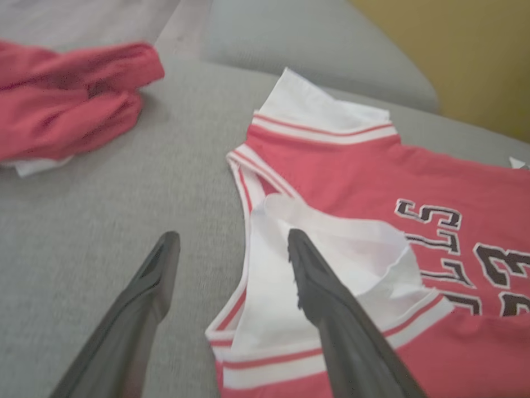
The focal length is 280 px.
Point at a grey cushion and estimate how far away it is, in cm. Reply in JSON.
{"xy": [311, 35], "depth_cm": 60.8}
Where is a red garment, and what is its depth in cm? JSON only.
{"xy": [31, 103], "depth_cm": 18.1}
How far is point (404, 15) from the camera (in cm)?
86.7
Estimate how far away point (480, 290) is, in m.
0.208
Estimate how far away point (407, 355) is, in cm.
16.0
